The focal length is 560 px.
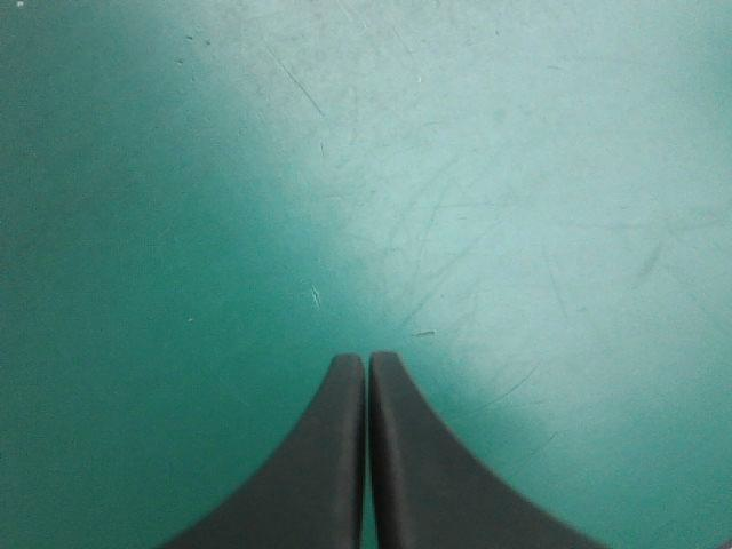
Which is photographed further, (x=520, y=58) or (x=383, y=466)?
(x=520, y=58)

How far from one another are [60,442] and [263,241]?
12.9 centimetres

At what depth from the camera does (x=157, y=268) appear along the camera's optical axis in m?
0.266

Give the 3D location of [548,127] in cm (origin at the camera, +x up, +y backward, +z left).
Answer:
(5.3, -25.4, -8.3)

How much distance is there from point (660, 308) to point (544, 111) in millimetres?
98

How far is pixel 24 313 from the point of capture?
271 mm

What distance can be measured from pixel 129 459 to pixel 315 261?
0.393 ft

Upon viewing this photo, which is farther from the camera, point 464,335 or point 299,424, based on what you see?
point 464,335

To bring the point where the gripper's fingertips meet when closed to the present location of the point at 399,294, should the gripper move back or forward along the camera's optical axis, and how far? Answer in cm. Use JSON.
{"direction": "forward", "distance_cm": 13.0}

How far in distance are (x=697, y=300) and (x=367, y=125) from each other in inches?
6.28

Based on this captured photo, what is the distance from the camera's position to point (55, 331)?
268mm

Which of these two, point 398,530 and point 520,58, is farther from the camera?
point 520,58

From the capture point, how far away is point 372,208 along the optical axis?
0.845 ft

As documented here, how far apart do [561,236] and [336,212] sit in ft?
0.326

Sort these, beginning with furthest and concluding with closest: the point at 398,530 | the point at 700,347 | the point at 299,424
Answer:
1. the point at 700,347
2. the point at 299,424
3. the point at 398,530

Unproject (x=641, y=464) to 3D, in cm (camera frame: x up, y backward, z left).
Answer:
(-8.7, -22.8, -11.1)

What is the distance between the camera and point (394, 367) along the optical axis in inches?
4.22

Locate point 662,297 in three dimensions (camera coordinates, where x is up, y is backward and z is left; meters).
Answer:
(-0.022, -0.238, -0.125)

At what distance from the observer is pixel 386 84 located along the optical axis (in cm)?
26.6

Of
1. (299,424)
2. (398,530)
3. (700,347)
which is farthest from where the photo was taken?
(700,347)

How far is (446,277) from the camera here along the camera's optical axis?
24.9 cm

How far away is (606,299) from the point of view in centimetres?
24.0

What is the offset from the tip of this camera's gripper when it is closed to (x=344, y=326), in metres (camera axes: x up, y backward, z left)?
(-0.004, -0.131, 0.009)

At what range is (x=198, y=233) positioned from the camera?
0.874ft

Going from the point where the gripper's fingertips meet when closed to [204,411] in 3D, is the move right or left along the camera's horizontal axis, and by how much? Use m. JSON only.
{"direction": "left", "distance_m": 0.072}

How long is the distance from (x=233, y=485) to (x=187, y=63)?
199 mm

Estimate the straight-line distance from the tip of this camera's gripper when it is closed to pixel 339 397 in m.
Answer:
0.026
